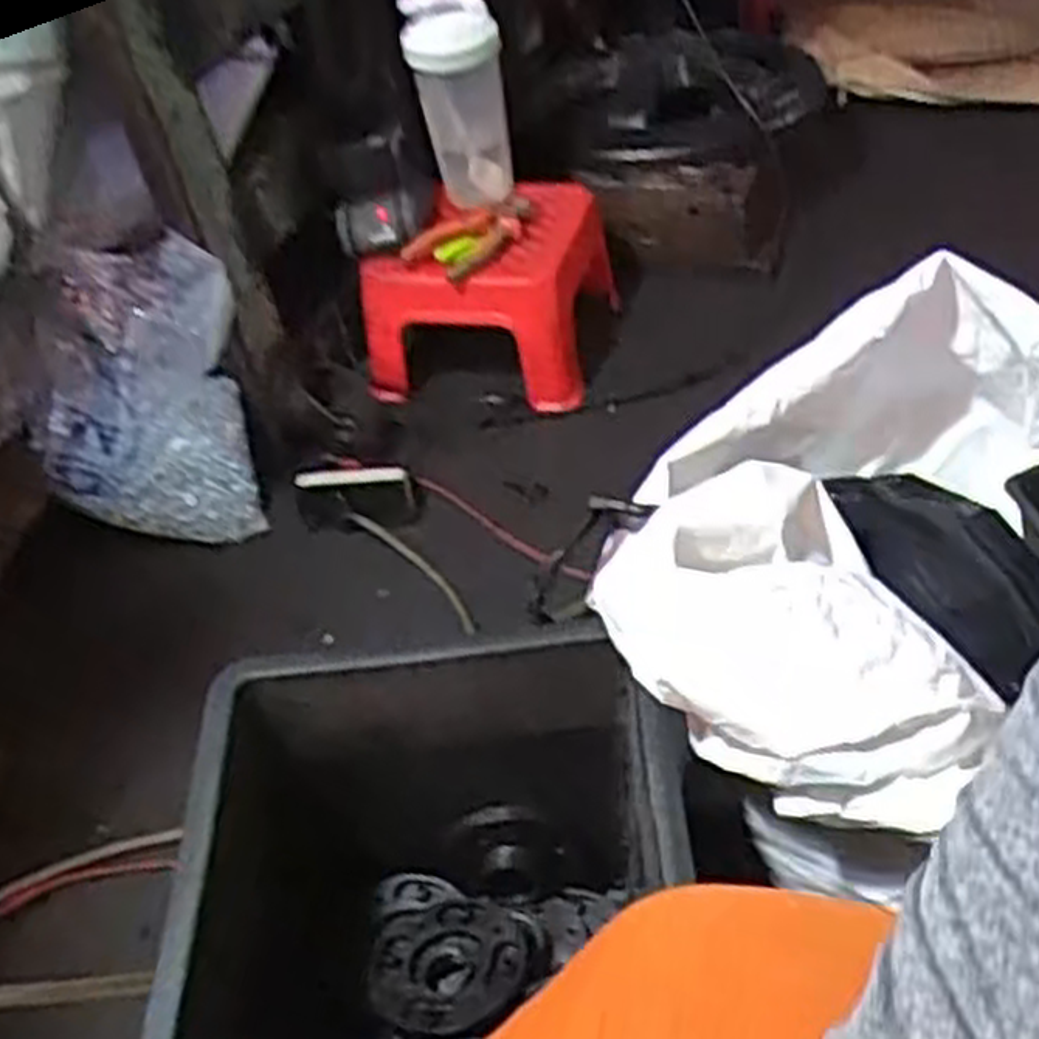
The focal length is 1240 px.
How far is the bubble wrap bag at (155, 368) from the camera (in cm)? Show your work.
Opposite edges: (162, 229), (162, 538)
True size ≈ 29.1 cm
Size in pixels = 538 − 229 = 309 px
Distance = focal length × true size ÷ size in pixels = 1240 × 29.1 ÷ 309 = 116.8 cm
